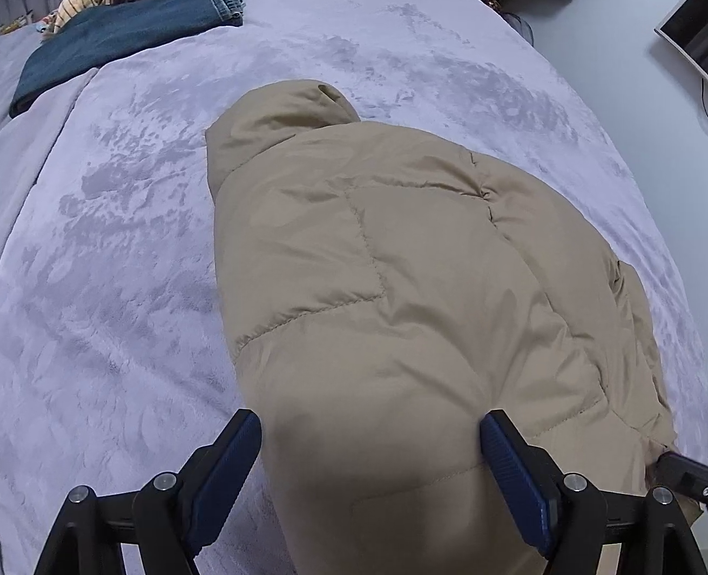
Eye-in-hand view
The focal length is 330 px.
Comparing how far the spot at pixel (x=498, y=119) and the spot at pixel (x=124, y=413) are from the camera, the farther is the spot at pixel (x=498, y=119).
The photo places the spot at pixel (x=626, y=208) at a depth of 390 mm.
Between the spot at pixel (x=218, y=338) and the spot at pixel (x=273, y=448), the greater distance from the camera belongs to the spot at pixel (x=218, y=338).
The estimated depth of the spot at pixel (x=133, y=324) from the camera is 204 mm.
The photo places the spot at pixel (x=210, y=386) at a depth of 199 mm.
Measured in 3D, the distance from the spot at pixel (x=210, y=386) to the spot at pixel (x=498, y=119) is 481 mm.
